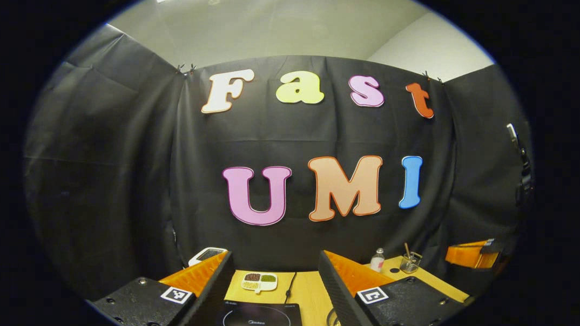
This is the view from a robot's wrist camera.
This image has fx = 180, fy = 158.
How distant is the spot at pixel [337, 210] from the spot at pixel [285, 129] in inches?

17.7 inches

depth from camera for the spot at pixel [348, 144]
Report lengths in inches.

28.1 inches

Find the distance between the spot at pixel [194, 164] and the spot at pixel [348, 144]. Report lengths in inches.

27.8 inches

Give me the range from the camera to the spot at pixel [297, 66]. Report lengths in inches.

30.8 inches

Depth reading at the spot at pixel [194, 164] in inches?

28.7 inches

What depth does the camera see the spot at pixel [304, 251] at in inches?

27.1 inches

